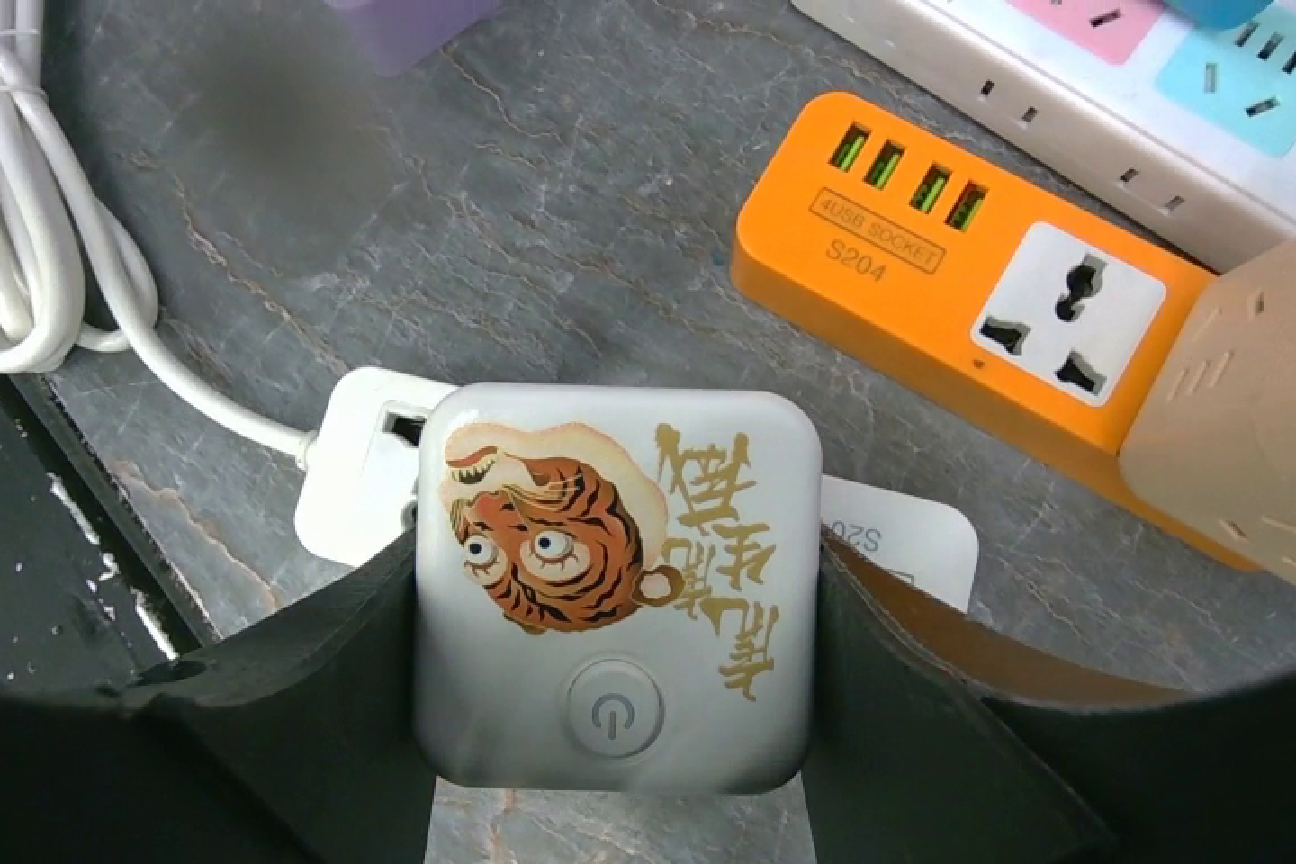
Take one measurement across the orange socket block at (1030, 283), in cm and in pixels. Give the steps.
Actual size ≈ 5.5 cm
Opposite edges: (959, 415), (1072, 206)
Size in the image = √((1072 - 959)² + (415 - 206)²) = 238 px
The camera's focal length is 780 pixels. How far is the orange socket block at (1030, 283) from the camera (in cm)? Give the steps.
Distance = focal length · actual size / size in the image = 780 · 5.5 / 238 = 18.0 cm
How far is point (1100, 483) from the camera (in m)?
0.19
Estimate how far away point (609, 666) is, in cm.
10.4
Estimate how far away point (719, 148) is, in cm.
22.5
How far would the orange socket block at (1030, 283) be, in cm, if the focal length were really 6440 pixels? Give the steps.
Distance = focal length · actual size / size in the image = 6440 · 5.5 / 238 = 148.8 cm
